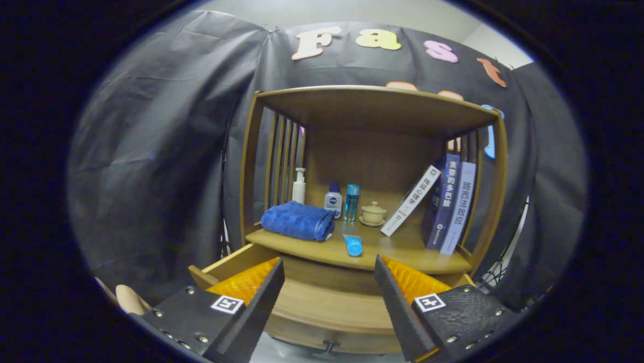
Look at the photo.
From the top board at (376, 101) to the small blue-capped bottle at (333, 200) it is 38.1cm.
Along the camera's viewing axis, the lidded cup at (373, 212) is 51.8cm out.
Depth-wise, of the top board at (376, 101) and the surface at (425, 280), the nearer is the surface at (425, 280).
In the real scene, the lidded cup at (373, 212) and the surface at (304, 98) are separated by 41.3cm, point to point.
